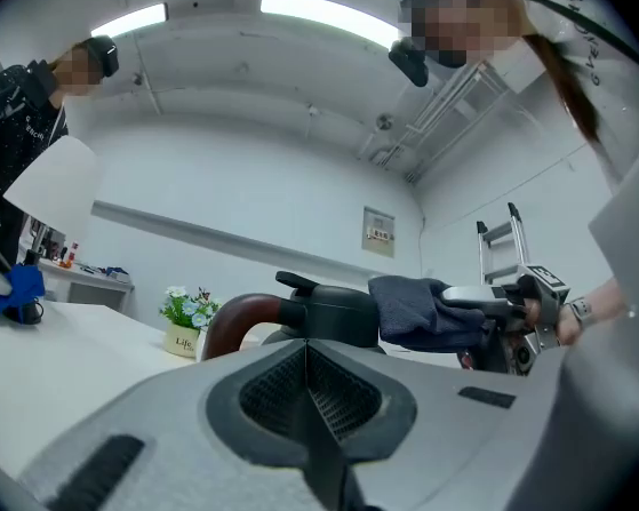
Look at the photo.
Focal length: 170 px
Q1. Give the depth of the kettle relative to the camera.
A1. It's roughly 0.4 ft from the lens.

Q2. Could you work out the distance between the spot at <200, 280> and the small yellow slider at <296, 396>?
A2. I can't answer that: there isn't a small yellow slider in the photo.

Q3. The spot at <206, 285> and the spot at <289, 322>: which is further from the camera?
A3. Looks like the spot at <206, 285>.

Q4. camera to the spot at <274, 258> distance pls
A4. Approximately 5.5 ft.

